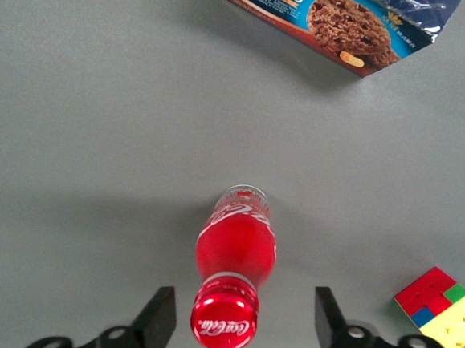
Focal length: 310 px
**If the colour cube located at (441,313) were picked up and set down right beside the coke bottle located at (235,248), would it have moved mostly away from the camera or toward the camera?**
toward the camera

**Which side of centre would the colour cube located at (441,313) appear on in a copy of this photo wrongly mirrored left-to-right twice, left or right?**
right

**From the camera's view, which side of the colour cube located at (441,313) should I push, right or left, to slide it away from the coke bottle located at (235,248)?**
left

